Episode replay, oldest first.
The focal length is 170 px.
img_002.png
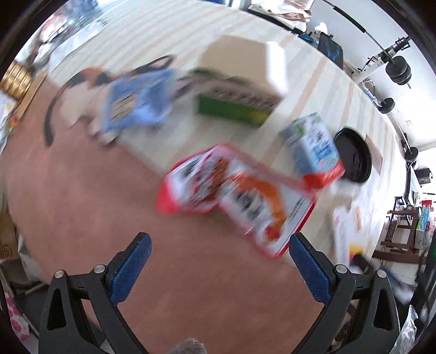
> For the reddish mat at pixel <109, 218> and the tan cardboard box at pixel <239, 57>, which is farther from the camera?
the reddish mat
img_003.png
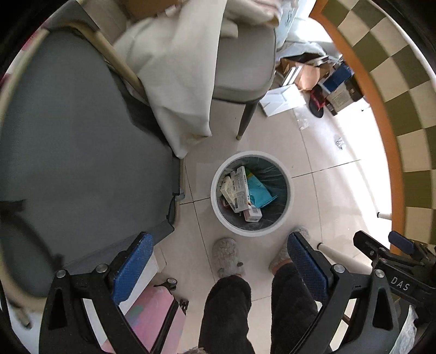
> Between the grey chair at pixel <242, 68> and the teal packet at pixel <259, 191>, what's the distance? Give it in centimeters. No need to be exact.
approx. 39 cm
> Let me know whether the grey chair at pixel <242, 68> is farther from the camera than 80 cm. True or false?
false
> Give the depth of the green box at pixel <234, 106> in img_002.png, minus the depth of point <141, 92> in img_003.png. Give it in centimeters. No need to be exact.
-14 cm
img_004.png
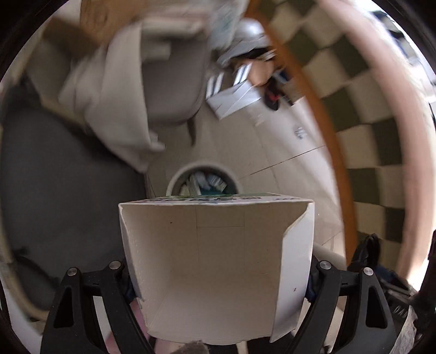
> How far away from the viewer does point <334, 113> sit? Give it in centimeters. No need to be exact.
approx. 24 cm
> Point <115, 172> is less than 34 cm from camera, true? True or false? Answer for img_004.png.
false
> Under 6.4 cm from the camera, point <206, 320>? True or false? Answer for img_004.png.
false
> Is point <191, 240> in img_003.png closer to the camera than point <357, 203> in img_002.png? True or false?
false
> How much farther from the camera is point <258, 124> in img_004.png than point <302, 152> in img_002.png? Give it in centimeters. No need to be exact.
64 cm
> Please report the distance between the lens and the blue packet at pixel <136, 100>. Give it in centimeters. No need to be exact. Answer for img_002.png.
approx. 16 cm
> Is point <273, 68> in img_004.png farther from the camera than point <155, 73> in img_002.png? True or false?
true
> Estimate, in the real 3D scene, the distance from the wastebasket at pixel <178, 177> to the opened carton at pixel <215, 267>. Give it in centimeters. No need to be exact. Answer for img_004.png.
approx. 42 cm
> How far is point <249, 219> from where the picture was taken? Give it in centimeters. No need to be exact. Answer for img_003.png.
approx. 53 cm
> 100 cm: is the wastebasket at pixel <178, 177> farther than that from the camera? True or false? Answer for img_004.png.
false
